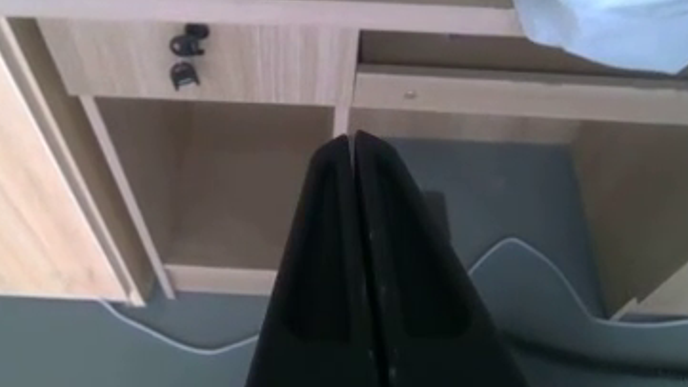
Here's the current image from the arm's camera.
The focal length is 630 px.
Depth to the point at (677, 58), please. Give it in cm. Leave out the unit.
51
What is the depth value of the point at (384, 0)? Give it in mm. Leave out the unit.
515
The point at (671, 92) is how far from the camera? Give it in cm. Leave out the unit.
62
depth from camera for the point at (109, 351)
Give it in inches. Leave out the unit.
41
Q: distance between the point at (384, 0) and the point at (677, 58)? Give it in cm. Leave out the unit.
23
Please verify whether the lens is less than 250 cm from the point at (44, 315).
Yes
